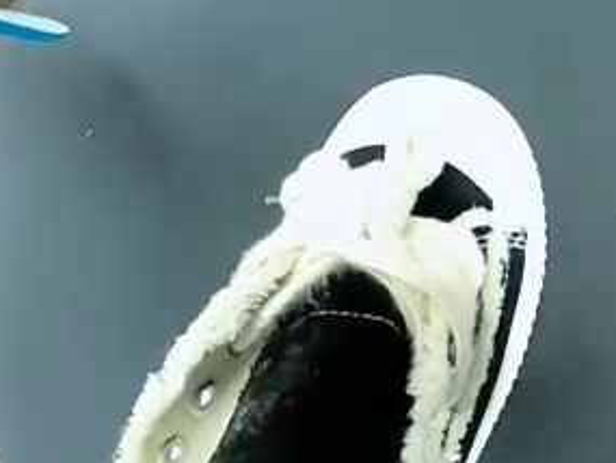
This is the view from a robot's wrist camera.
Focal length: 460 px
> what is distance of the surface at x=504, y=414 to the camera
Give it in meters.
0.161 m
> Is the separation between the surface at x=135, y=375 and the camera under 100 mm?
no
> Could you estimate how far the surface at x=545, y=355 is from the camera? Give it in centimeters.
16.2 cm
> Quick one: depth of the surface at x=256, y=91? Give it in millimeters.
246 mm
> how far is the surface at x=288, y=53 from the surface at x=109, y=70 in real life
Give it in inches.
5.9 in
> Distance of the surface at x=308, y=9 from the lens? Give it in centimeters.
25.5 cm
